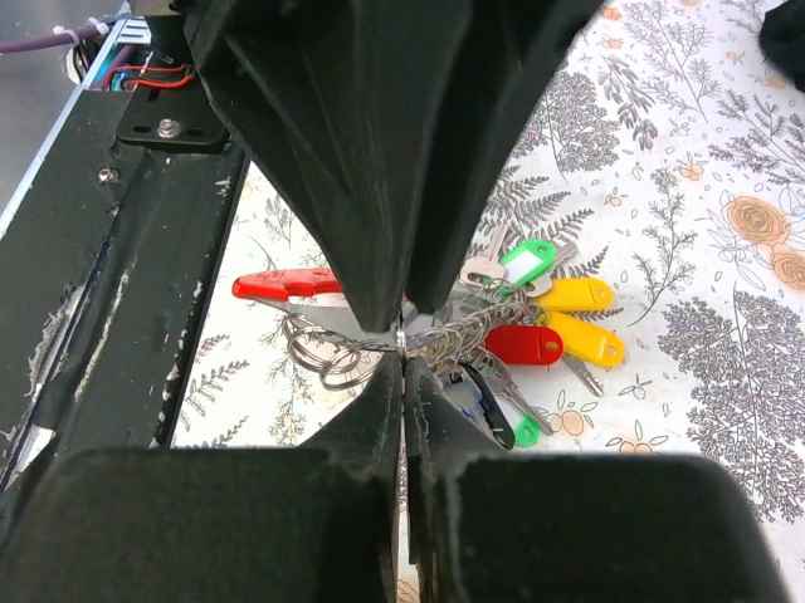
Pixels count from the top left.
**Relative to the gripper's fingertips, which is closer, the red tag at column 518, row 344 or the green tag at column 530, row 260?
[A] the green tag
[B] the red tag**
B

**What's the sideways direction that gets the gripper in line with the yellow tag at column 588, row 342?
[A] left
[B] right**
B

